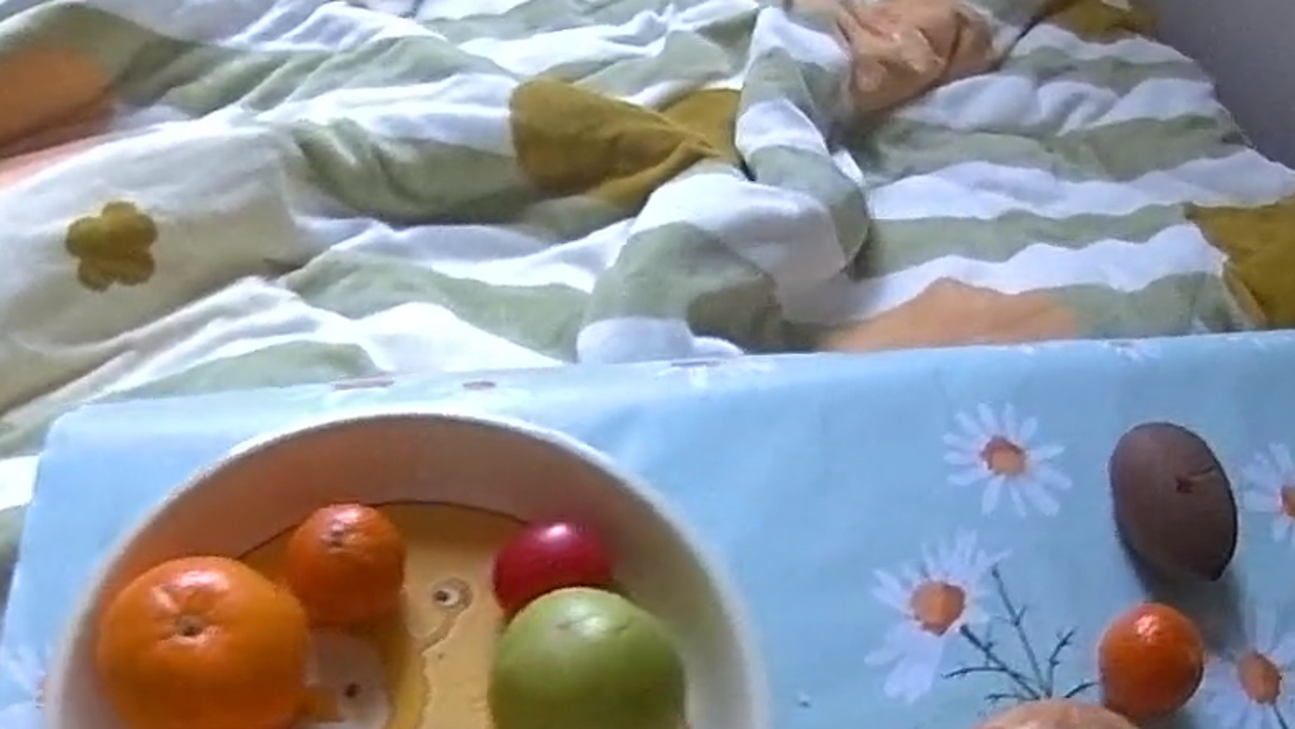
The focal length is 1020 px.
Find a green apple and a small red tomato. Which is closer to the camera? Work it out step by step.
Green apple: at (586, 670), depth ≈ 24.9 cm
Small red tomato: at (540, 558), depth ≈ 29.4 cm
Depths: 24.9 < 29.4
Answer: green apple
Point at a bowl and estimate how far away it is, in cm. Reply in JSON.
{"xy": [468, 461], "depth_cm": 32.2}
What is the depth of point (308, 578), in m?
0.284
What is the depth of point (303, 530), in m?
0.289
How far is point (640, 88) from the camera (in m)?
0.826
